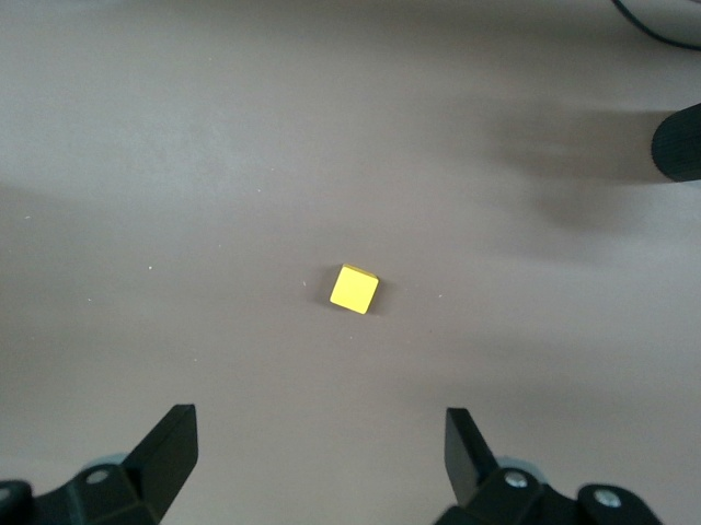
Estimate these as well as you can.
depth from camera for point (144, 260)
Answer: About 0.599 m.
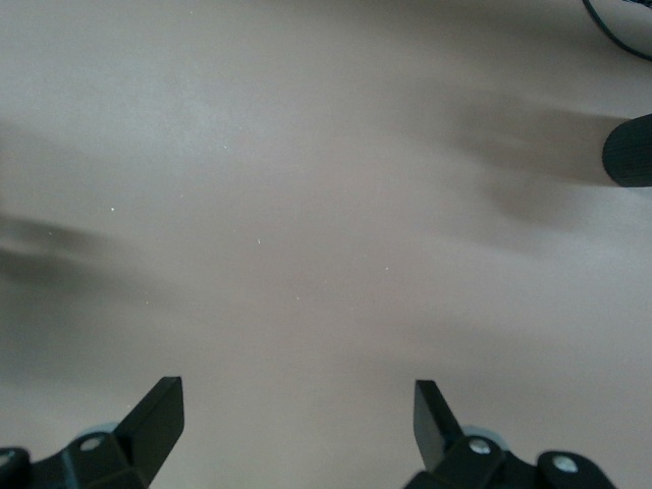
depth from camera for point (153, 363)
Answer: About 0.601 m.
